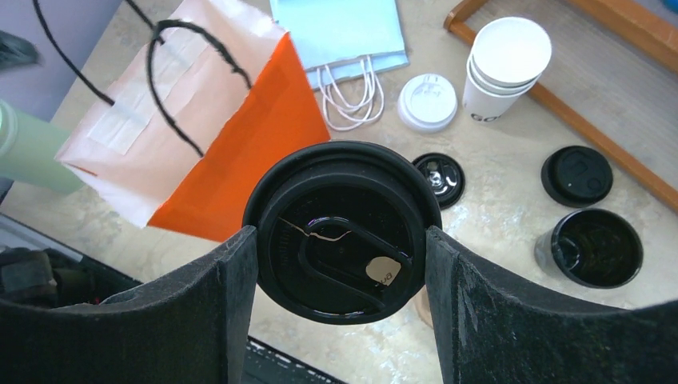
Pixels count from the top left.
Now determine: the point at column 305, row 231 or the point at column 661, row 320, which is farther from the camera? Answer: point at column 305, row 231
Farther one, the point at column 313, row 283 or the point at column 86, row 56? Answer: point at column 86, row 56
Of the two, the point at column 71, row 51 and the point at column 431, row 106, which is closest to the camera? Answer: point at column 431, row 106
At what distance from the camera does the point at column 355, row 156 appear (centimetres)? Leave out the unit. Answer: 14.2
Between the point at column 86, row 56 and the point at column 355, row 156, how far is it (centimetres)? Leave out the unit. Answer: 81.0
